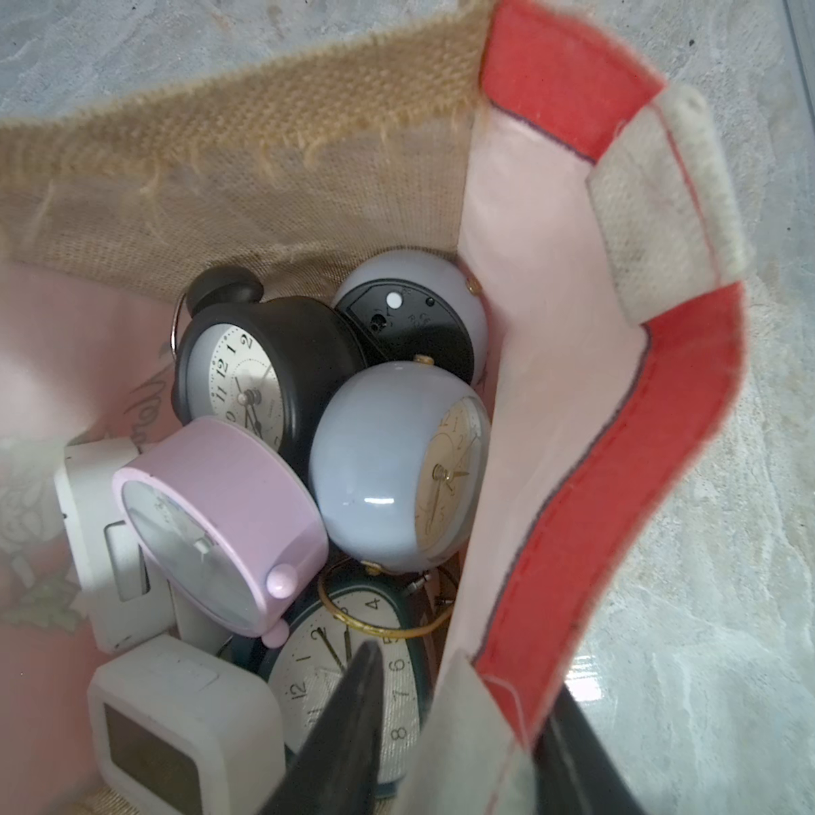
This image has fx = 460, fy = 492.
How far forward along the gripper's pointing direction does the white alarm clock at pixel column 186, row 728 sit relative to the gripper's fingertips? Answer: To be level with the white alarm clock at pixel column 186, row 728, the gripper must still advance 4.0 cm.
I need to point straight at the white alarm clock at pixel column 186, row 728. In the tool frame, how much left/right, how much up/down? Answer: To line the gripper up with the white alarm clock at pixel column 186, row 728 in its own frame, it should move 10.6 cm to the left and 9.0 cm down.
